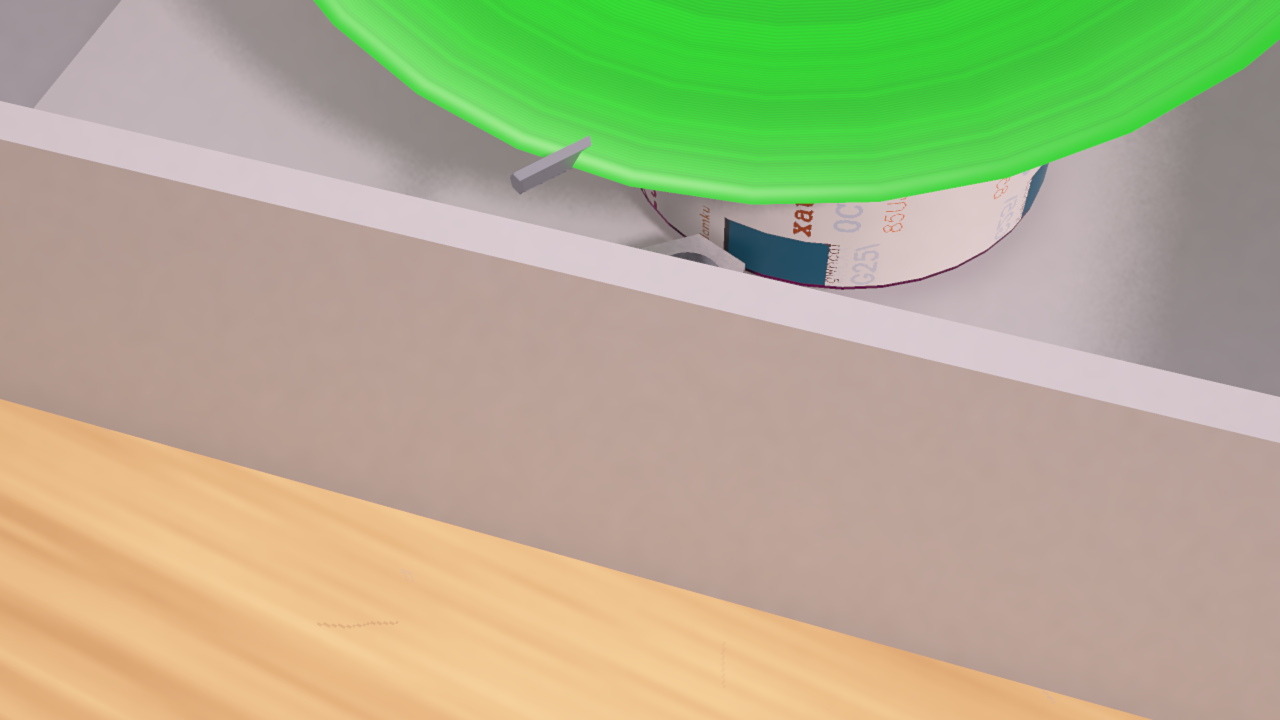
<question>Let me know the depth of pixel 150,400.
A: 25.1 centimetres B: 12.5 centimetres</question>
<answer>A</answer>
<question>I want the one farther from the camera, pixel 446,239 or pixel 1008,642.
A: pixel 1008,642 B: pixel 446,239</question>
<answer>A</answer>
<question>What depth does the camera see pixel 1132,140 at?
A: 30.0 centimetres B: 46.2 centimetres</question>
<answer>A</answer>
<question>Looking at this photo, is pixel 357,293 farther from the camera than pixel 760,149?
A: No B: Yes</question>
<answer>A</answer>
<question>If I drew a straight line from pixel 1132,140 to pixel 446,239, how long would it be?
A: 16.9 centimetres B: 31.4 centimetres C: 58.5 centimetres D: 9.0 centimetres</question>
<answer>A</answer>
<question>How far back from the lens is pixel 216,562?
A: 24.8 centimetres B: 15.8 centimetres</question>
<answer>A</answer>
